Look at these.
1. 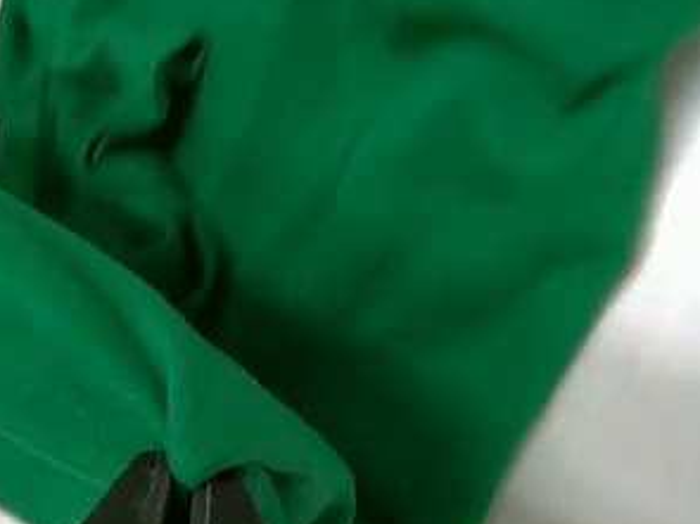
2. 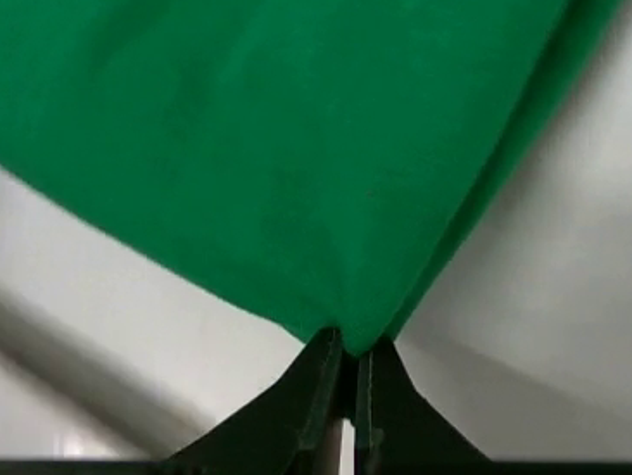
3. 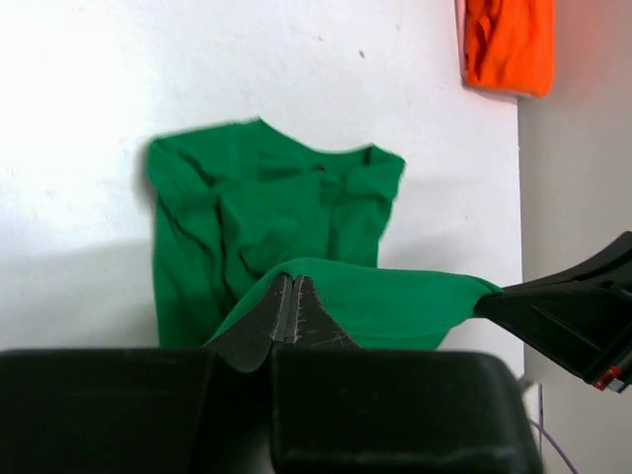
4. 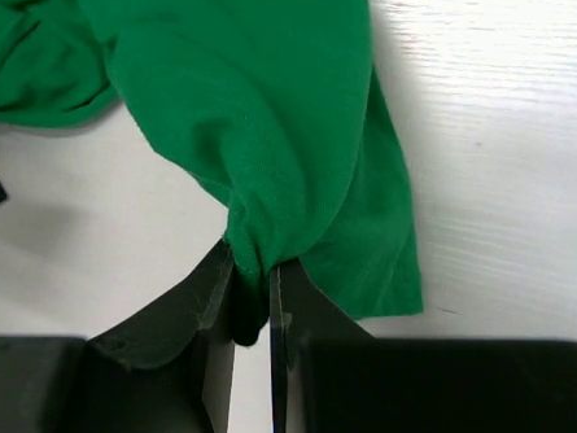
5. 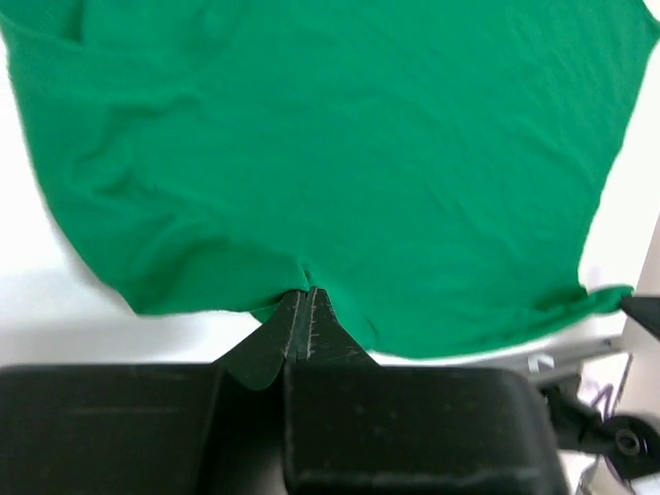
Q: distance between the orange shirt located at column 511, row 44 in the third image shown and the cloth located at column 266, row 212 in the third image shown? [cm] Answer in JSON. {"estimate_cm": 42.8}
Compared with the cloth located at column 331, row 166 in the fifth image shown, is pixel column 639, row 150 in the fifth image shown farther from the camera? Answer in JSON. {"estimate": true}
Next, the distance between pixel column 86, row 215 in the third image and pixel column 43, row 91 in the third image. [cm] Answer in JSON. {"estimate_cm": 6.8}
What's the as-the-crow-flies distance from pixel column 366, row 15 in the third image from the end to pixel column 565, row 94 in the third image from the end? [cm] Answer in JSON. {"estimate_cm": 40.0}
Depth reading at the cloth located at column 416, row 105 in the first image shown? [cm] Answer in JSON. {"estimate_cm": 24.7}
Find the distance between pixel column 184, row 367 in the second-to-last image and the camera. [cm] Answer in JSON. {"estimate_cm": 6.7}
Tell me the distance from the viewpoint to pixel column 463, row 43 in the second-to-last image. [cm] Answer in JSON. {"estimate_cm": 23.5}
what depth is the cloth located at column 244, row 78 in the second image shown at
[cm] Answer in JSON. {"estimate_cm": 17.2}
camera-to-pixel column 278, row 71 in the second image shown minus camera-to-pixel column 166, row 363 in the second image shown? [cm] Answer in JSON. {"estimate_cm": -7.7}
